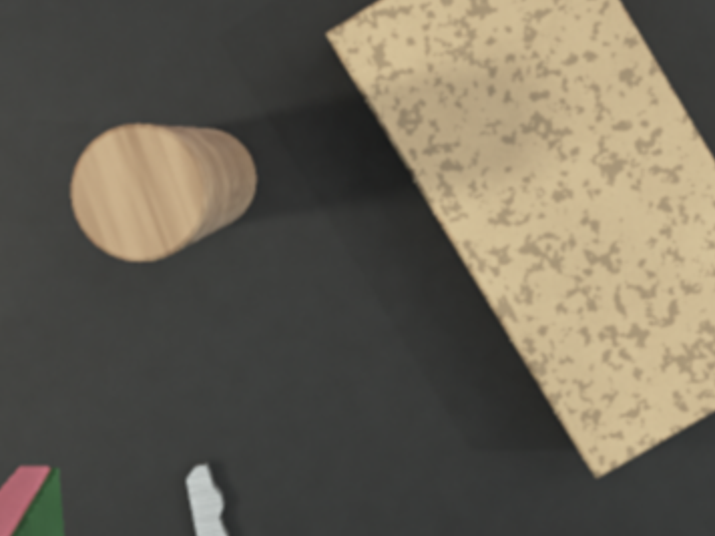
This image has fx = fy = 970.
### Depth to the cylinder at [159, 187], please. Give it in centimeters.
approximately 17.9 centimeters

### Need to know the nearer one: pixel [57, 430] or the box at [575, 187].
the box at [575, 187]

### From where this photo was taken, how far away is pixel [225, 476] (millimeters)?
approximately 257 millimeters

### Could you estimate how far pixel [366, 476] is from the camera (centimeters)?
approximately 25.6 centimeters

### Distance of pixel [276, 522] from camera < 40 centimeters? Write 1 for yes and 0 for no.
1

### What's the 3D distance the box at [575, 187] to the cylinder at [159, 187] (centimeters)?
approximately 9.8 centimeters

